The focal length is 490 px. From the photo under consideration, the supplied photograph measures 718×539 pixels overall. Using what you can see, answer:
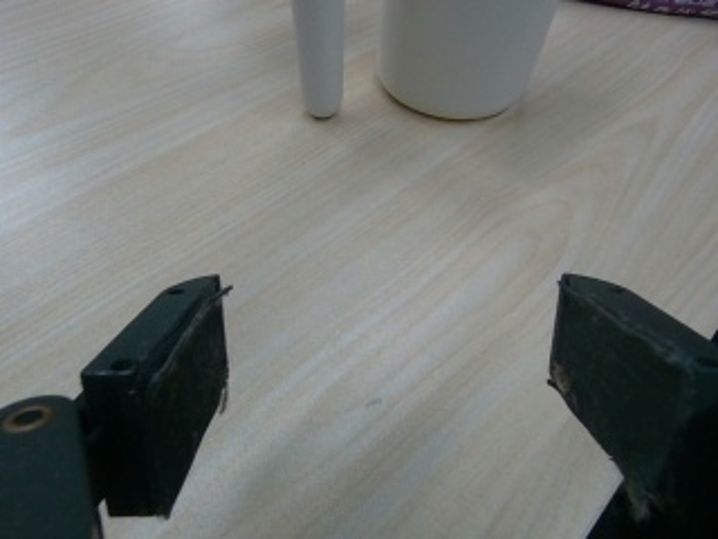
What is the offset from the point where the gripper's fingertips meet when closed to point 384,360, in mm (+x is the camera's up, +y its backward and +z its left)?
(-20, -28, 1)

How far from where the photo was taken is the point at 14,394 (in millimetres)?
128

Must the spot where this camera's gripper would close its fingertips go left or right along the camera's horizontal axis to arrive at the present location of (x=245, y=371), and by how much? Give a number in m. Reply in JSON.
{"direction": "left", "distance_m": 0.040}

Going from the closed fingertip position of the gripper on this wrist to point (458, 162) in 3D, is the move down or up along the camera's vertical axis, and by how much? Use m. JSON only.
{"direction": "up", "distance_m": 0.049}

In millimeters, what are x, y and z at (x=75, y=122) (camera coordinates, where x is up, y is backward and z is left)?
(62, -203, 121)

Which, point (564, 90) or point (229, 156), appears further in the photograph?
point (564, 90)

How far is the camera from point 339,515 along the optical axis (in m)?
0.114

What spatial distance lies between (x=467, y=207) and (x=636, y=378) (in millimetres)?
112

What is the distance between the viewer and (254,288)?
0.505 feet

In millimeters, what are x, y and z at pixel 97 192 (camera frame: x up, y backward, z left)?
(29, -178, 97)

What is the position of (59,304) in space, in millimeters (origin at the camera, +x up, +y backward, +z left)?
(-11, -147, 92)

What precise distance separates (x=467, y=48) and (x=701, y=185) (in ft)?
0.353

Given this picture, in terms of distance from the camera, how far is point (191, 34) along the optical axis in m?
0.252

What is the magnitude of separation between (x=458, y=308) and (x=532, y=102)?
126 mm

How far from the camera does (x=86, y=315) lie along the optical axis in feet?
0.476

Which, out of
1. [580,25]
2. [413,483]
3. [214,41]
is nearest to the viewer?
[413,483]

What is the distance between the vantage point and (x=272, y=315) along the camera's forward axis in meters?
0.148

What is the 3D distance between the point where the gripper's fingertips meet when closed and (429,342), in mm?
37

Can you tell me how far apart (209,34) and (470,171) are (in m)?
0.161

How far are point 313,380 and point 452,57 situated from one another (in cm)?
13.5

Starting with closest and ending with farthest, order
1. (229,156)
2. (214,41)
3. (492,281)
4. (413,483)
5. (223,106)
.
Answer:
1. (413,483)
2. (492,281)
3. (229,156)
4. (223,106)
5. (214,41)

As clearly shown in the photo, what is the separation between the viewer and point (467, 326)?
149 mm

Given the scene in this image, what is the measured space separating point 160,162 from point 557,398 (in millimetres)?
164

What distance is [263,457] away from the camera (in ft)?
0.399

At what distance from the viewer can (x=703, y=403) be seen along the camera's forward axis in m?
0.066

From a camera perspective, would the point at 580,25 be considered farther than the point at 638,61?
Yes

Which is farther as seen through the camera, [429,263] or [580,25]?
[580,25]
